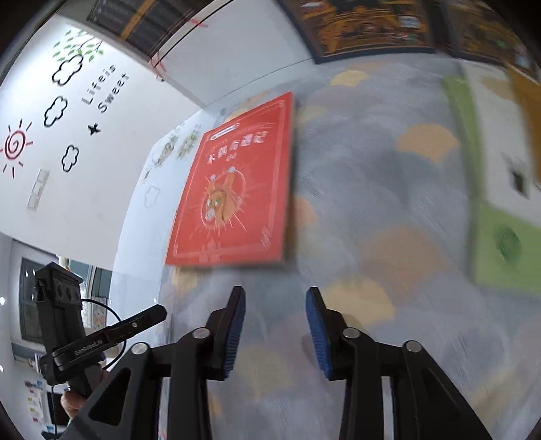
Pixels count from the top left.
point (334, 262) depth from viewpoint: 14.3 centimeters
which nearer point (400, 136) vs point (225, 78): Point (400, 136)
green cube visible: No
